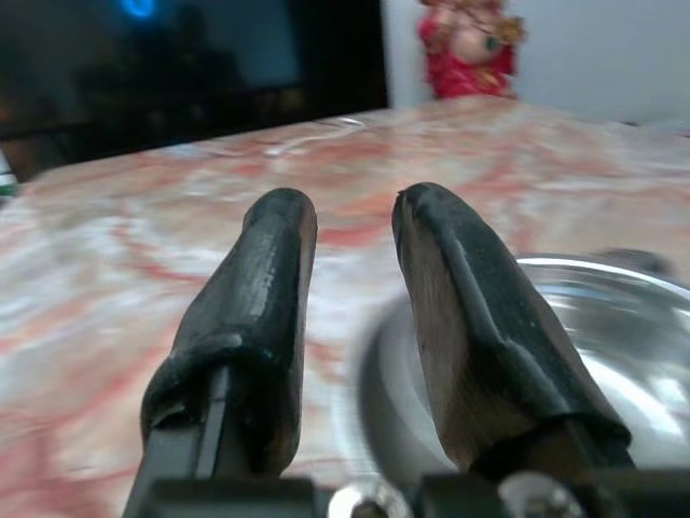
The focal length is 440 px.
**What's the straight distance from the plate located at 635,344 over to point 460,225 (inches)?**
About 7 inches apart.

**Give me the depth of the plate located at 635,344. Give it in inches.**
The camera is 8 inches from the plate located at 635,344.

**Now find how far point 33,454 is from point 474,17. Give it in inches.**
It's about 56 inches.

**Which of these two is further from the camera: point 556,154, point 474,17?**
Point 474,17 is further.

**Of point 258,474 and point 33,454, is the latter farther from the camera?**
yes

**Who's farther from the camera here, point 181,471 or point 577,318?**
I think point 577,318.

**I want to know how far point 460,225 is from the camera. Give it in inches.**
Around 3 inches.

